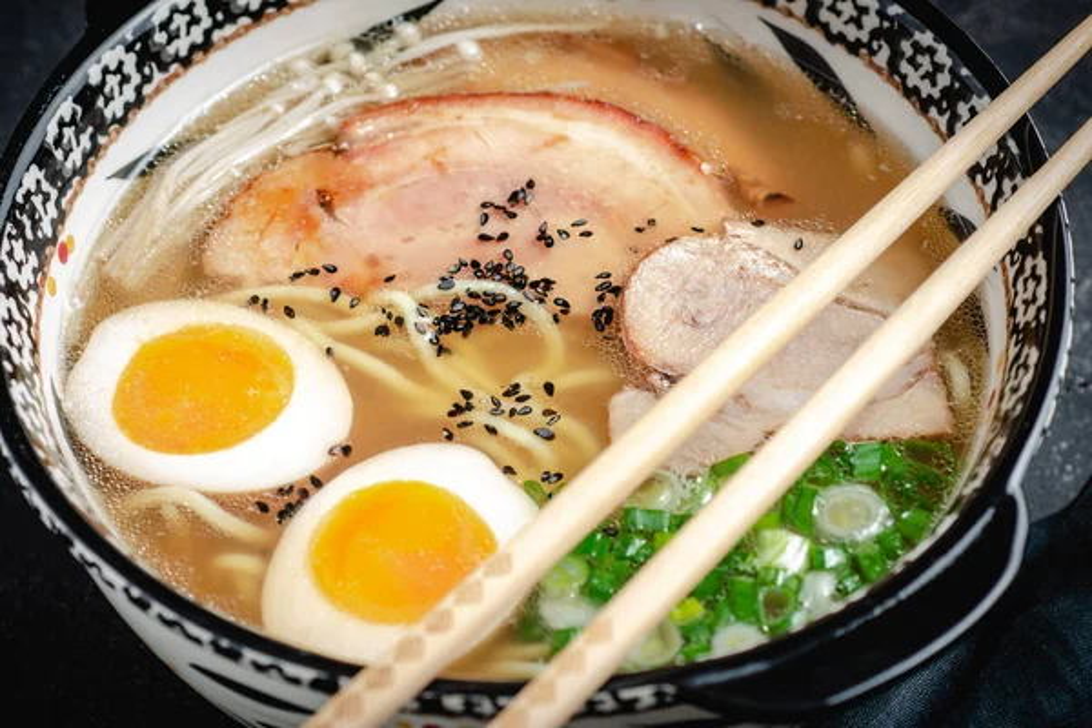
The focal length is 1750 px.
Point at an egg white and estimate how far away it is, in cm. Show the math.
Pixel: (228, 465)
Endpoints: (68, 377), (348, 428)
Apparent size = sqrt((348 - 68)**2 + (428 - 377)**2) = 285 px
Real size ~ 5.4 cm
Distance from the camera = focal length * real size / apparent size = 1750 * 5.4 / 285 = 33.2 cm
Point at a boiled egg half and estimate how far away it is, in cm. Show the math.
Pixel: (206, 399)
Endpoints: (68, 381), (352, 417)
Apparent size = sqrt((352 - 68)**2 + (417 - 381)**2) = 286 px
Real size ~ 5.4 cm
Distance from the camera = focal length * real size / apparent size = 1750 * 5.4 / 286 = 33.0 cm
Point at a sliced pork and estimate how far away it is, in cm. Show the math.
Pixel: (448, 184)
Endpoints: (215, 228), (721, 181)
Apparent size = sqrt((721 - 215)**2 + (228 - 181)**2) = 508 px
Real size ~ 10.8 cm
Distance from the camera = focal length * real size / apparent size = 1750 * 10.8 / 508 = 37.2 cm
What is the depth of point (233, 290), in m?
0.35
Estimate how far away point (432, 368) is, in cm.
34.6
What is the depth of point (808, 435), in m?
0.27
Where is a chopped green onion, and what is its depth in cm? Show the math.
Pixel: (850, 514)
Endpoints: (816, 515), (890, 512)
Apparent size = sqrt((890 - 816)**2 + (515 - 512)**2) = 74 px
Real size ~ 1.3 cm
Distance from the camera = focal length * real size / apparent size = 1750 * 1.3 / 74 = 30.7 cm
